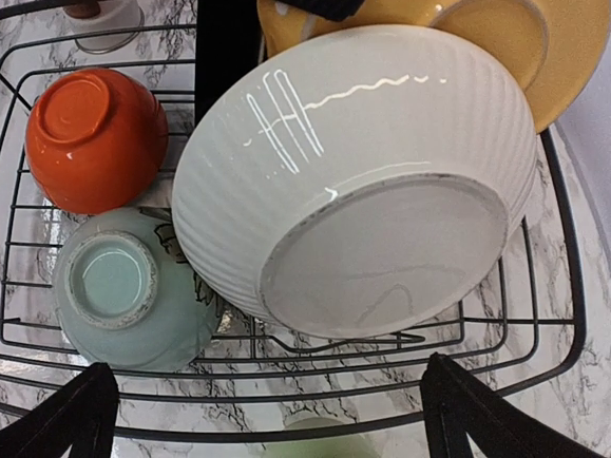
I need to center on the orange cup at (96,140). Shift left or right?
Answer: Left
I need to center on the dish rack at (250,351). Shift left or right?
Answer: Left
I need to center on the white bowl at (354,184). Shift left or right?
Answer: Right
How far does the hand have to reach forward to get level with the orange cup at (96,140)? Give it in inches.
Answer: 5.8 in
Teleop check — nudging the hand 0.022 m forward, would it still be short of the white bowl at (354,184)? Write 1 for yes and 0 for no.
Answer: 1
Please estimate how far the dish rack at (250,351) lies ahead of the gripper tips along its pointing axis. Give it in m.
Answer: 0.111 m
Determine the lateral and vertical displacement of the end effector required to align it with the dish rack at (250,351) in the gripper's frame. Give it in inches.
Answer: 0.5 in left, 4.6 in down
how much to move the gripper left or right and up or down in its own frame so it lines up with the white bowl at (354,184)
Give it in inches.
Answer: 1.1 in right, 1.5 in up
